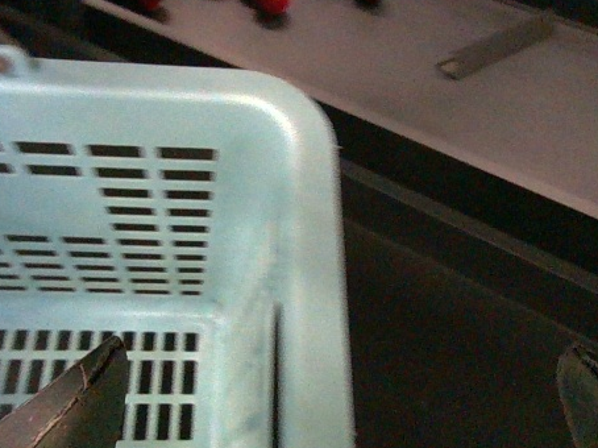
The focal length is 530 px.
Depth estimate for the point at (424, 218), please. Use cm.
The camera sees the point at (424, 218) at a depth of 61.2 cm.
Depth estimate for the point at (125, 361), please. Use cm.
The camera sees the point at (125, 361) at a depth of 9.9 cm.
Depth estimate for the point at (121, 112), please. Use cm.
The camera sees the point at (121, 112) at a depth of 21.5 cm.
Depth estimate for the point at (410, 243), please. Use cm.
The camera sees the point at (410, 243) at a depth of 64.2 cm.
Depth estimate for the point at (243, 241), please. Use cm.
The camera sees the point at (243, 241) at a depth of 27.0 cm.
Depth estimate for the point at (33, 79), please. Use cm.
The camera sees the point at (33, 79) at a depth of 20.6 cm.
